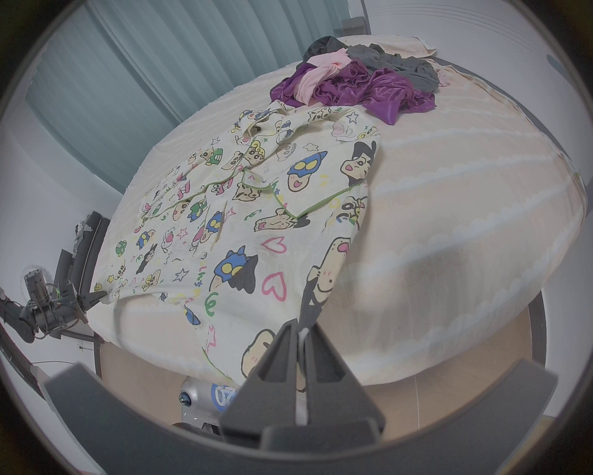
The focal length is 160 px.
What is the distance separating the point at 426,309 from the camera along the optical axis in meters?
0.104

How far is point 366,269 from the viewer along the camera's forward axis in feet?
0.438

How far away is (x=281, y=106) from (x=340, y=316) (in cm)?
37.9

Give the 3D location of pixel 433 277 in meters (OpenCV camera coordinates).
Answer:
(0.120, 0.035, 0.111)

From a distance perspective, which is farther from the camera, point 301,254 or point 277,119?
point 277,119

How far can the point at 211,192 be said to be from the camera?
0.254 metres

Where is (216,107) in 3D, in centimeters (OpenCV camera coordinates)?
(-43.0, -70.4, 65.8)

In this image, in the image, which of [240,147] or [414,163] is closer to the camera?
[414,163]

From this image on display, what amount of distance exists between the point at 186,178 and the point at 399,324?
0.450m

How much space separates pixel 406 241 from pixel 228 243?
186 mm

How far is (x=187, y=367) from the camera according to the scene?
0.147m

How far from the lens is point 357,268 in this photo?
0.446ft

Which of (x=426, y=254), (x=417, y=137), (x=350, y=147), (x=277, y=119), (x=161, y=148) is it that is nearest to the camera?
(x=426, y=254)

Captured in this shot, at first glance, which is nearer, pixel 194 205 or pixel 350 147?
pixel 350 147

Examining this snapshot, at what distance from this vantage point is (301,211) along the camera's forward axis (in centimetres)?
17.6

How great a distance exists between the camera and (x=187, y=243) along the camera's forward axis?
8.33 inches

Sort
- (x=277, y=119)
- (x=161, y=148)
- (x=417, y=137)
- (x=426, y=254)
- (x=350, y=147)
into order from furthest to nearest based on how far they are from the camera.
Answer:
(x=161, y=148), (x=277, y=119), (x=417, y=137), (x=350, y=147), (x=426, y=254)

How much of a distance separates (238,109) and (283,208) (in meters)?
0.555

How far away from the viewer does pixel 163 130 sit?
110.5 centimetres

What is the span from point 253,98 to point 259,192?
0.559m

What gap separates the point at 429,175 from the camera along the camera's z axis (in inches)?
5.85

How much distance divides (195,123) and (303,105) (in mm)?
691

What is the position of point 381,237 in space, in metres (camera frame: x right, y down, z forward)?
(0.081, 0.000, 0.141)
